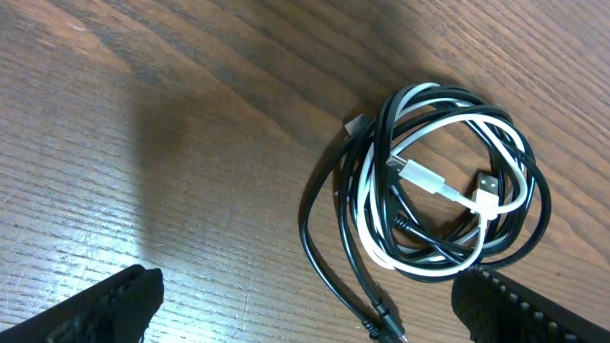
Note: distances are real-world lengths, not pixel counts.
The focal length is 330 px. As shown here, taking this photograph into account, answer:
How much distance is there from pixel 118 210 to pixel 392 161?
118 millimetres

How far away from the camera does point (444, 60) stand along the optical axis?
17.9 cm

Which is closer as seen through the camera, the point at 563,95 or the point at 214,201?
the point at 214,201

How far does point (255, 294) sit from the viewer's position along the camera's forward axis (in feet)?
0.524

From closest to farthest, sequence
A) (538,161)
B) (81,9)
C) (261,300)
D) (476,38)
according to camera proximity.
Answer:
1. (81,9)
2. (261,300)
3. (476,38)
4. (538,161)

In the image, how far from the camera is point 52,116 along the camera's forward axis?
0.129 meters

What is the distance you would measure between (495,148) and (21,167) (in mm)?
221

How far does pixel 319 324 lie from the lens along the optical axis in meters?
0.171

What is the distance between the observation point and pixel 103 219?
13.7cm

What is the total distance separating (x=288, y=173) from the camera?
159mm

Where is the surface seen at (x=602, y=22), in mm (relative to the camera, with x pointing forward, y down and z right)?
(213, -100, 200)

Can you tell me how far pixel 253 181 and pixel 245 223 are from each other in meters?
0.020

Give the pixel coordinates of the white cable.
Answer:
[434,180]

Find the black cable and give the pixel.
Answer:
[488,255]

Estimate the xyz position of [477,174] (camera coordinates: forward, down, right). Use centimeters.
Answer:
(19.3, 0.2, 10.4)

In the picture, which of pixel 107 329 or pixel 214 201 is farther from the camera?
pixel 214 201

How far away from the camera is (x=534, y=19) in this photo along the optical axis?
0.196 m

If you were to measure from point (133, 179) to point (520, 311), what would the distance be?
0.142 meters

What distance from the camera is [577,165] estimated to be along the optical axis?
0.218 m
